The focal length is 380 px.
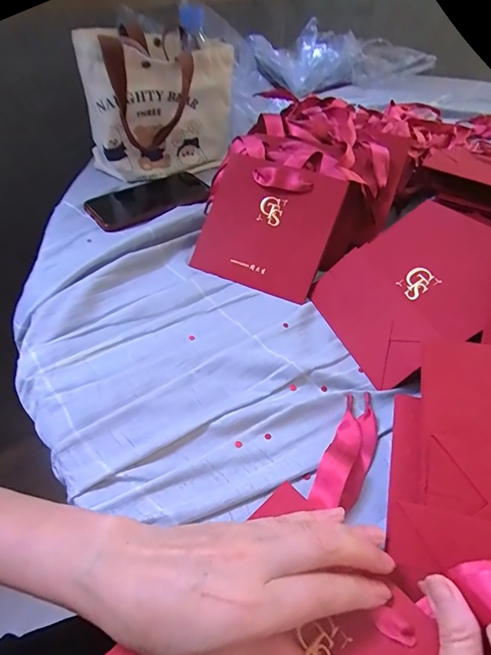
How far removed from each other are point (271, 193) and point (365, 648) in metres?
0.387

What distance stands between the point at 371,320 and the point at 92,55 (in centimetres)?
46.3

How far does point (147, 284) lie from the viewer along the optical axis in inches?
16.15

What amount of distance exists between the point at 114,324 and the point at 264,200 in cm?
20.8

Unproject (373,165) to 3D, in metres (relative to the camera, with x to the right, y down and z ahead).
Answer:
(0.147, -0.186, 0.440)

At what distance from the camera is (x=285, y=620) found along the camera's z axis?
0.180m

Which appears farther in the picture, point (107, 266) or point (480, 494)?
point (107, 266)

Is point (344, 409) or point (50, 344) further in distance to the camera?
point (50, 344)

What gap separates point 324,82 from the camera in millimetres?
857

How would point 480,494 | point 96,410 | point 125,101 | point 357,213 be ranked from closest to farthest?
point 480,494
point 96,410
point 357,213
point 125,101

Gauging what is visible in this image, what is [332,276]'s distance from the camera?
0.400m

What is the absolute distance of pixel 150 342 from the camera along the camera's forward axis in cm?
36.1

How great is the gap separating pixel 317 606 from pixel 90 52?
1.958 feet

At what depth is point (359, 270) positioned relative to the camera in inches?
15.28

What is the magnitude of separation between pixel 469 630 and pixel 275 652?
0.094m

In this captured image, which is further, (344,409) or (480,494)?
(344,409)

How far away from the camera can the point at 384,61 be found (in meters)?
0.982

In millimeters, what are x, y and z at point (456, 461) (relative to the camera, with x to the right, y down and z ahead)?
(132, 84, 239)

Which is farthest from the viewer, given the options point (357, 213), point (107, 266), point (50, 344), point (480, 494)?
point (357, 213)

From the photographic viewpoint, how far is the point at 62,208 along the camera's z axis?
0.501m

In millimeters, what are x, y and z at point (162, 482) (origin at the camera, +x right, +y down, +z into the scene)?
(-59, 109, 270)

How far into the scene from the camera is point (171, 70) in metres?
0.480

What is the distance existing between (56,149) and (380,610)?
0.630m
